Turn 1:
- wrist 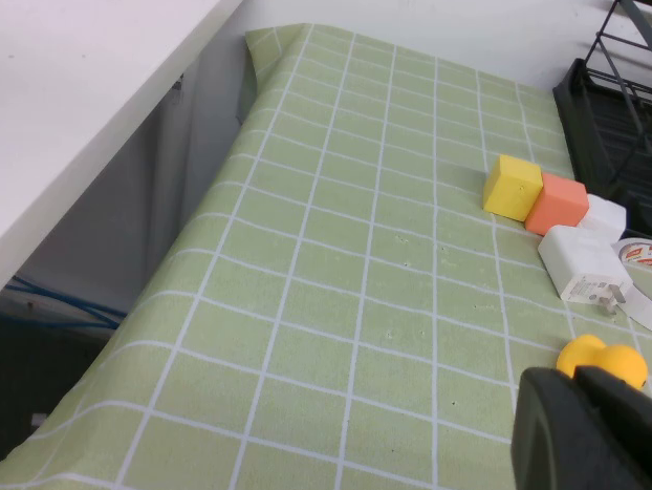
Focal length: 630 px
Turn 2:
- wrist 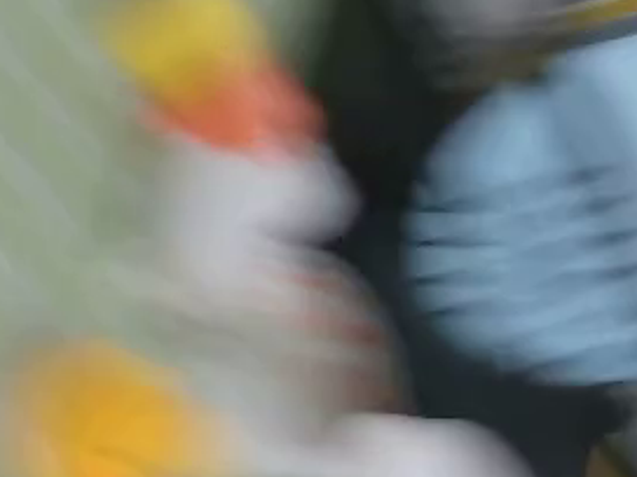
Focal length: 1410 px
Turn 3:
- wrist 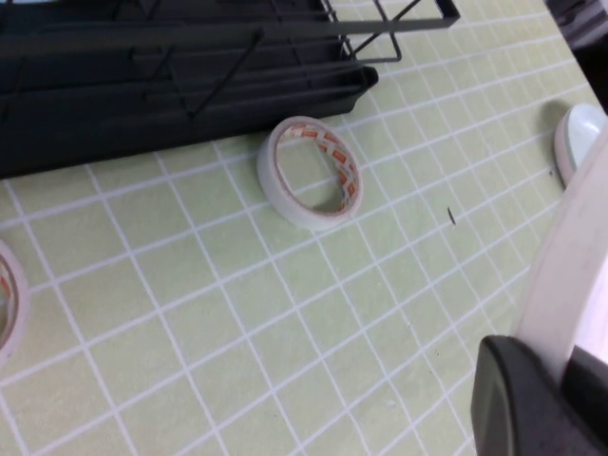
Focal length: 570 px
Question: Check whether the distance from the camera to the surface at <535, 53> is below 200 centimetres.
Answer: Yes

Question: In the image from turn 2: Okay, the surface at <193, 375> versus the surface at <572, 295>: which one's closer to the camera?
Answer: The surface at <193, 375>

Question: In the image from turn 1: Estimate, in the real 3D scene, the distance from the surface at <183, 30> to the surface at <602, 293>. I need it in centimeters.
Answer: 46 centimetres

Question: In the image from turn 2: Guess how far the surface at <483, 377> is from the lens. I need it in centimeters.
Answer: 65 centimetres

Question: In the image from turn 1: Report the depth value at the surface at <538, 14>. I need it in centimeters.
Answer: 72 centimetres

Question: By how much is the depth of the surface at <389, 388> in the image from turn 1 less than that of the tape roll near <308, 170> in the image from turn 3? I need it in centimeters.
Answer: 12 centimetres

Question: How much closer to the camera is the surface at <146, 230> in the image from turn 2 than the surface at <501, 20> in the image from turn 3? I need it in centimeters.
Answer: 31 centimetres

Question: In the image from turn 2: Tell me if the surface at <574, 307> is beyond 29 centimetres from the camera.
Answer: Yes

